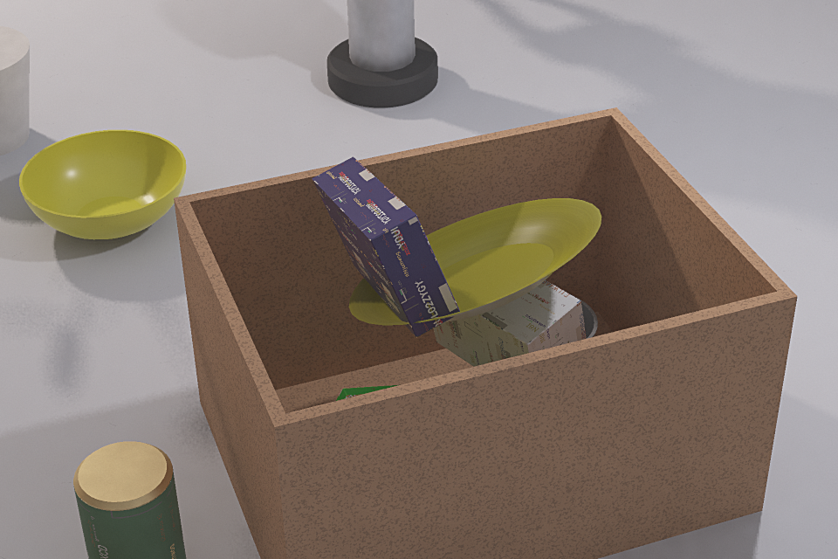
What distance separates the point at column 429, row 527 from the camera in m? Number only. 1.13
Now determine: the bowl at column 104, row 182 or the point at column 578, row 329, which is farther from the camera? bowl at column 104, row 182
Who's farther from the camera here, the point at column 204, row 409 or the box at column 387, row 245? point at column 204, row 409
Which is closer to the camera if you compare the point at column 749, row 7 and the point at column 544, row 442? point at column 544, row 442
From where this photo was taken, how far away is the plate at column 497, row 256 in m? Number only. 1.25
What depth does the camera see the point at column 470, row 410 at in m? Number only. 1.07
